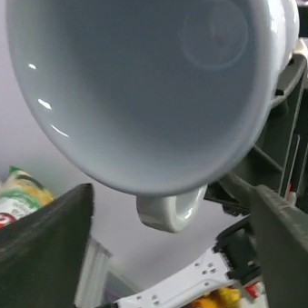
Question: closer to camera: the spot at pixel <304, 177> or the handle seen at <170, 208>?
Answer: The handle seen at <170, 208>

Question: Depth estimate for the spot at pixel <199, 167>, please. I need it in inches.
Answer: 4.1 inches

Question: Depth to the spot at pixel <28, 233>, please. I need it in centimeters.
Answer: 9.6 centimeters

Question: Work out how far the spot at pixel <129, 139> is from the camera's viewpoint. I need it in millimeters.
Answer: 119 millimeters

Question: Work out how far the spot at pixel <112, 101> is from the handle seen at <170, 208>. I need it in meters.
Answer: 0.042 meters

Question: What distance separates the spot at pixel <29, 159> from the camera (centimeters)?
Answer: 82.4 centimeters

